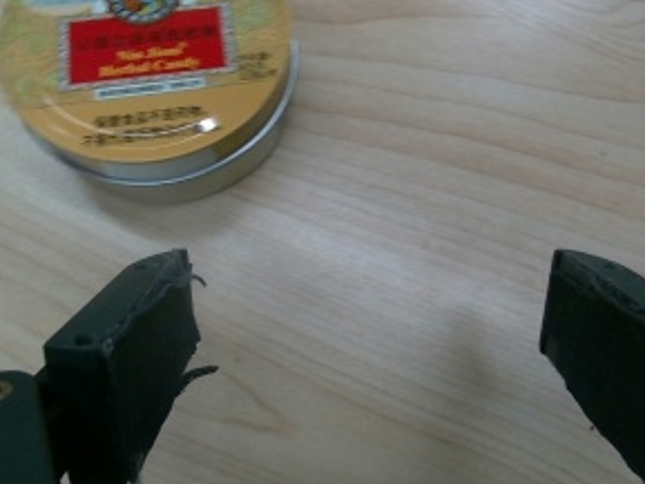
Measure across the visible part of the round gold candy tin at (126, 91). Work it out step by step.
Actual span ≈ 6.4 cm
Opposite edges: (7, 91), (291, 91)
Span in pixels = 291 - 7 = 284 px
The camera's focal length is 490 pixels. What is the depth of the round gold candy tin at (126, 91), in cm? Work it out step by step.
Depth = focal length * actual span / span in pixels = 490 * 6.4 / 284 = 11.0 cm
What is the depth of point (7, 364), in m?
0.114
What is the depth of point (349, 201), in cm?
13.0
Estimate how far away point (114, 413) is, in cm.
6.3
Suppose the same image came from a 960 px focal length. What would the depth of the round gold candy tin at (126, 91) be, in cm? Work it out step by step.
Depth = focal length * actual span / span in pixels = 960 * 6.4 / 284 = 21.6 cm
